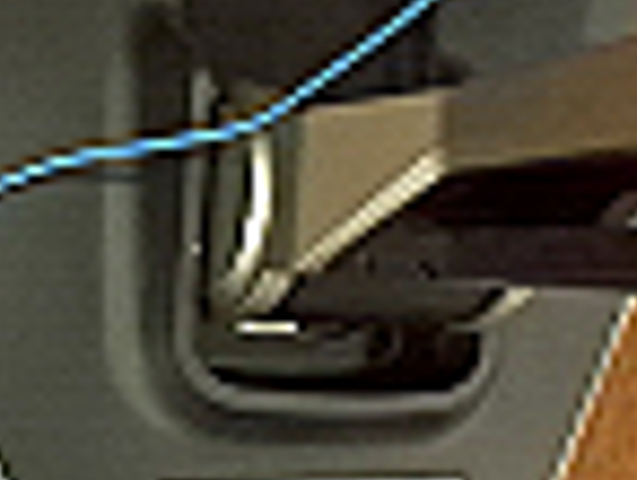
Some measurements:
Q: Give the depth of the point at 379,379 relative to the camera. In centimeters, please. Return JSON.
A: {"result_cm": 51.8}
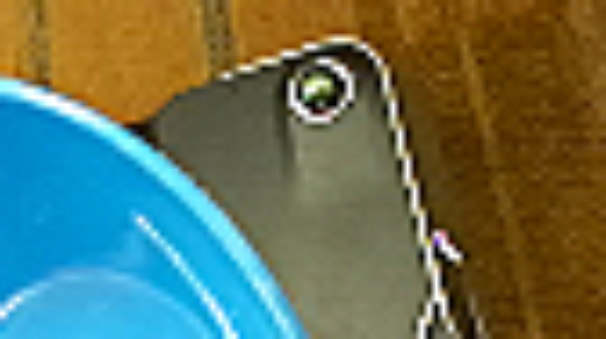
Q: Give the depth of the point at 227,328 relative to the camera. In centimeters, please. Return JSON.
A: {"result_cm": 16.2}
